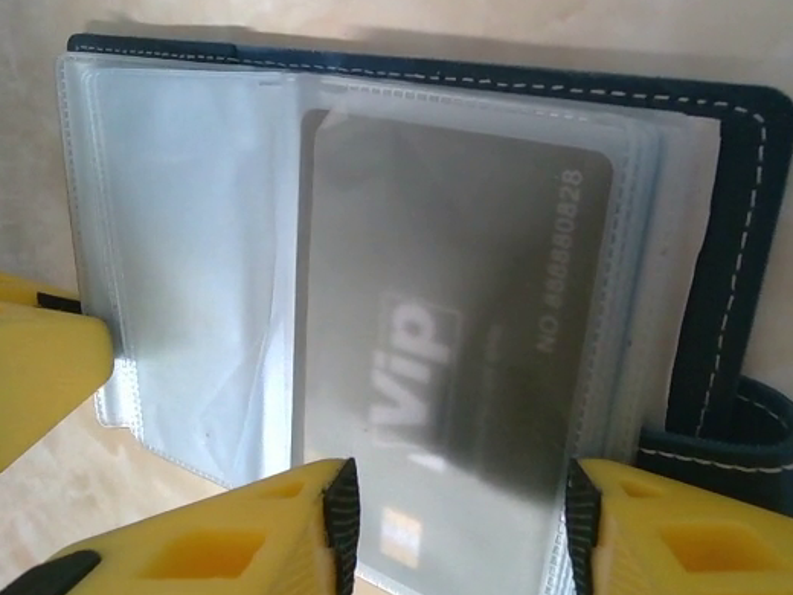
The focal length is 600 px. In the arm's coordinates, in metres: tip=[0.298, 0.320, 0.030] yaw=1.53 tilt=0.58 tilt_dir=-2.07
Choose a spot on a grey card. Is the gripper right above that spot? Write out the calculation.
Grey card: pixel (446, 331)
Going straight down, the gripper lands at: (488, 464)
Error right in the picture ~ -0.009 m
Error up in the picture ~ 0.023 m
Picture right, in the arm's axes = (cos(yaw), sin(yaw)) = (cos(1.53), sin(1.53)) = (0.041, 0.999)
Picture up, in the arm's axes = (-sin(yaw), cos(yaw)) = (-0.999, 0.041)
Move = error right * picture right + error up * picture up = -0.009 * (0.041, 0.999) + 0.023 * (-0.999, 0.041) = (-0.023, -0.008) m
Goal = tip + move = (0.298, 0.320) + (-0.023, -0.008) = (0.275, 0.312) m
Distance to move = sqrt((-0.023)**2 + (-0.008)**2) = 0.024 m
Lined up (within 0.02 m)? 0.024 >= 0.02, so no
